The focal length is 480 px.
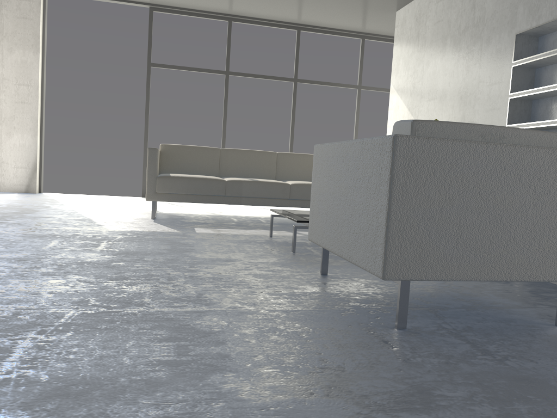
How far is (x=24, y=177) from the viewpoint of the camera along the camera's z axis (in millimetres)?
5936

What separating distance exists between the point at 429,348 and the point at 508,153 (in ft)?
2.15

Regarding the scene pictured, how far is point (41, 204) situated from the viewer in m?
4.68

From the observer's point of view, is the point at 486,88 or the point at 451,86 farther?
the point at 451,86

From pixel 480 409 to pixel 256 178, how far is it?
390 cm

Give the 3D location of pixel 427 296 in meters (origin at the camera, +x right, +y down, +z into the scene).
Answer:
(0.60, 0.35, 1.94)

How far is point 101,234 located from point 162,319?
176cm

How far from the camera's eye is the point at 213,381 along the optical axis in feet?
3.44

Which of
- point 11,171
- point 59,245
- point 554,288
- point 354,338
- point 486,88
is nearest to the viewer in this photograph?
point 354,338

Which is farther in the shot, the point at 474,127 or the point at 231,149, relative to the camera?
the point at 231,149

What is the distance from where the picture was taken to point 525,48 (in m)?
3.87

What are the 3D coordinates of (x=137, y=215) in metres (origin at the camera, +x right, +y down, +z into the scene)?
(-1.23, 0.06, 4.21)

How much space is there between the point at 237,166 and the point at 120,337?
3.53 metres

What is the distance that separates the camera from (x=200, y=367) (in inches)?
44.0

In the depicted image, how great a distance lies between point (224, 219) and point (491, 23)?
9.43 feet

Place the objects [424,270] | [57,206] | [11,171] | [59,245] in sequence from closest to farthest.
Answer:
1. [424,270]
2. [59,245]
3. [57,206]
4. [11,171]

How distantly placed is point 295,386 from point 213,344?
30cm

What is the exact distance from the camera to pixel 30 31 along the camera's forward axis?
580 centimetres

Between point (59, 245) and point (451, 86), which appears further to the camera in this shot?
point (451, 86)

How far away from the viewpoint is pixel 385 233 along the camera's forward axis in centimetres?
144

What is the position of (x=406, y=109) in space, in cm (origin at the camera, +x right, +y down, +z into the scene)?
(147, -115, 557)

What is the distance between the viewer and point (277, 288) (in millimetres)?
1910

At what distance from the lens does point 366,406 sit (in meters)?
0.98
